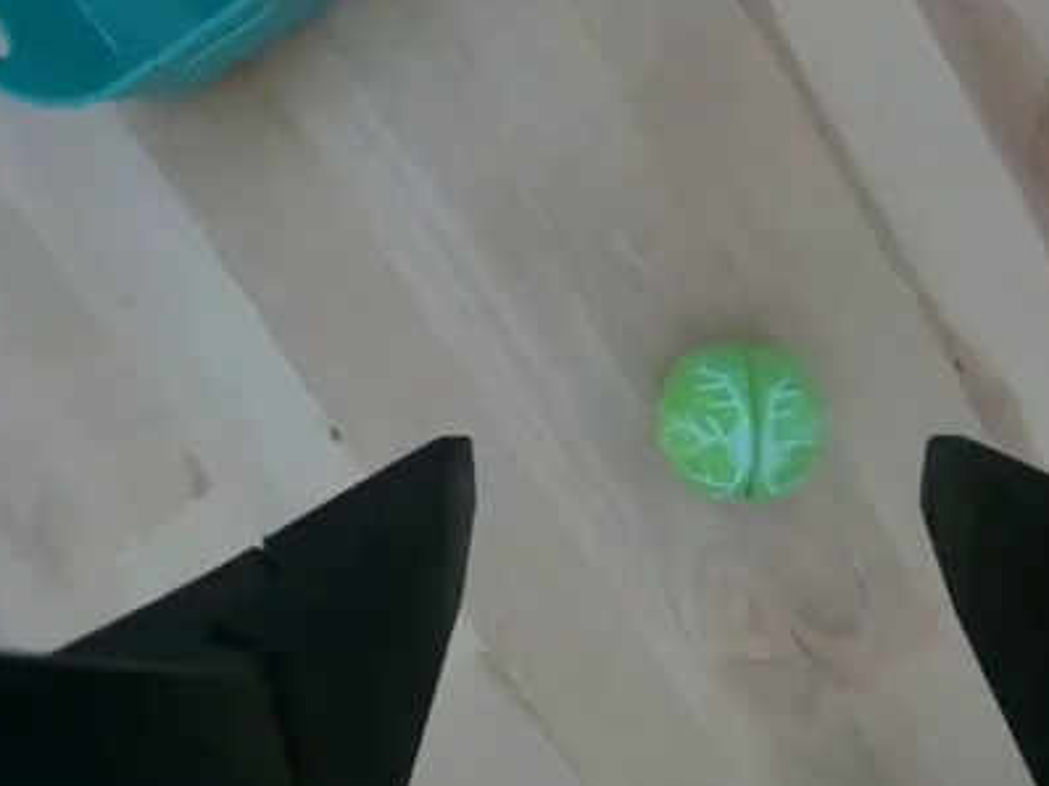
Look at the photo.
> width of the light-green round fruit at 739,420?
1.9 inches
